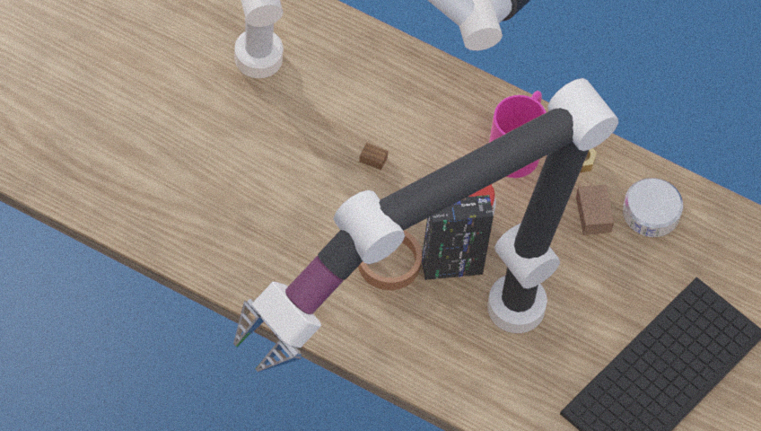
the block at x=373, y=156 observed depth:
3.89 m
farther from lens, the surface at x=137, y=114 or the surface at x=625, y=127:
The surface at x=625, y=127
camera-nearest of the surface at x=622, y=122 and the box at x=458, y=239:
The box at x=458, y=239
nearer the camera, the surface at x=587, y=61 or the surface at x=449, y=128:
The surface at x=449, y=128
